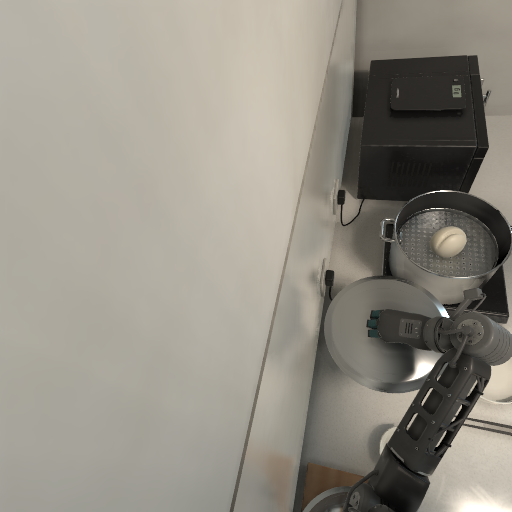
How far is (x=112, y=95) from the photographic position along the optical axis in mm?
148

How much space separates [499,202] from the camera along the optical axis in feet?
4.027

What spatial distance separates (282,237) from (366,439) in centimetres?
71.8

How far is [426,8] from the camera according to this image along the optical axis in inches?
51.21

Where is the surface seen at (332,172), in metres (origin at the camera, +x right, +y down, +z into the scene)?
(0.220, -0.240, 1.031)

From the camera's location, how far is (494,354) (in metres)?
0.559

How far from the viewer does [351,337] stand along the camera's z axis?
0.824 m

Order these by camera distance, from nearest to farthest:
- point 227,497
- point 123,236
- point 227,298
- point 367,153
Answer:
1. point 123,236
2. point 227,298
3. point 227,497
4. point 367,153

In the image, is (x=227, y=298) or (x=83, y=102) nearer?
(x=83, y=102)

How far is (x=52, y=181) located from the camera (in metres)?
0.124

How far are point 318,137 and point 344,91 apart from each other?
0.569 m

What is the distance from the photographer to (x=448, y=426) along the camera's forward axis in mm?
578

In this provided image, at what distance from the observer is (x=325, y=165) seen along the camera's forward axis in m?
0.852

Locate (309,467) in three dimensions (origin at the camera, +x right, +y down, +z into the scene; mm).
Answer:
(136, 539, 913)

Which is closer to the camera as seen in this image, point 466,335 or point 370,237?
point 466,335

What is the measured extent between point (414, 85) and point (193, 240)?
124.7cm

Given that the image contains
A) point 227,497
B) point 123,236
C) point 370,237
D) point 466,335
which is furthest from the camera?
point 370,237

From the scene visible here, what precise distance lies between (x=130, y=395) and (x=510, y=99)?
1.892 meters

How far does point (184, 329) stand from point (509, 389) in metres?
1.033

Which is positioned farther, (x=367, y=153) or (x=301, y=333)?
(x=367, y=153)

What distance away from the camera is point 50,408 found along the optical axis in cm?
13.3

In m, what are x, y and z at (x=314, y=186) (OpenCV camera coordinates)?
(0.116, -0.137, 0.709)

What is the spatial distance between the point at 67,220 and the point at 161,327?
3.59 inches
